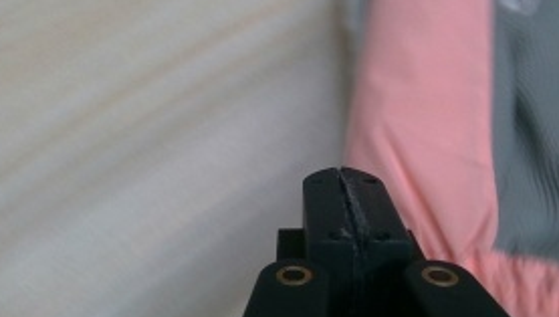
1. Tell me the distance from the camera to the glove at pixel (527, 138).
Approximately 6.0 inches.
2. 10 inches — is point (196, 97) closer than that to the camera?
Yes.
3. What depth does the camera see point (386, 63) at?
Approximately 6.2 inches.
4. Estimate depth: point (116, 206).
Approximately 5.9 inches.
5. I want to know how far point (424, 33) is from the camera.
Approximately 6.4 inches.
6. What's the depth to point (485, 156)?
Approximately 5.6 inches.
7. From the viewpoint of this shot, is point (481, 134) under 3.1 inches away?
No.
